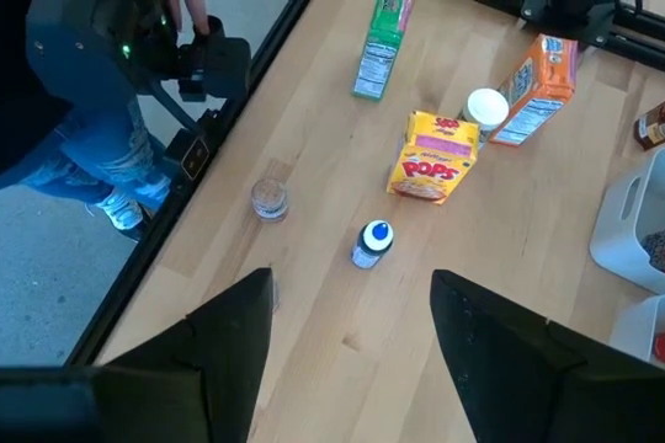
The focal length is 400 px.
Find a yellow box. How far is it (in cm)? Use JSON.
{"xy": [434, 156], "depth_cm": 40.3}
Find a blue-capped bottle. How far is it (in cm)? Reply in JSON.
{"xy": [372, 241], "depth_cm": 38.6}
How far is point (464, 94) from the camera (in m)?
0.553
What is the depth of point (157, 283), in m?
0.461
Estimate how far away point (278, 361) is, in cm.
43.9
